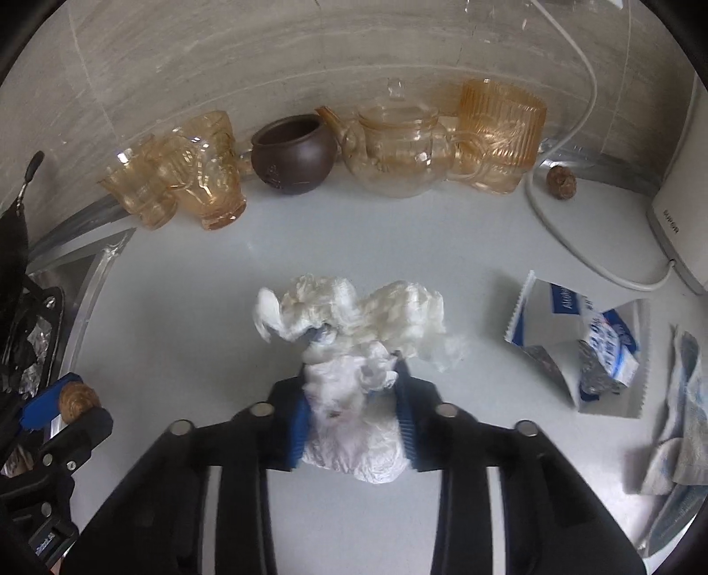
Query: How do the crumpled white plastic wad located at (354, 419) and the spot at (455, 221) compare, which is closer to the camera? Answer in a sentence.
Result: That's the crumpled white plastic wad located at (354, 419).
Query: What's the z-distance of the spot at (394, 467) from the camera? Answer in a sentence.
Result: It's 0.091 m away.
Query: does the counter located at (176, 309) sit further than 0.09 m away from the lens
Result: yes
Query: Would you say the spot at (334, 304) is behind the spot at (516, 175), depth-wise, from the camera's view?
Result: no
Query: In this picture, how far from the camera is the small brown nut-like ball located at (561, 178)? Answer in a sentence.
Result: The camera is 0.184 m from the small brown nut-like ball located at (561, 178).
Query: What's the camera's distance to the spot at (187, 207)? Tell me briefly.
Result: 0.201 m.
Query: Estimate the camera's range to the spot at (358, 76). Answer in a sentence.
Result: It's roughly 0.184 m from the lens.
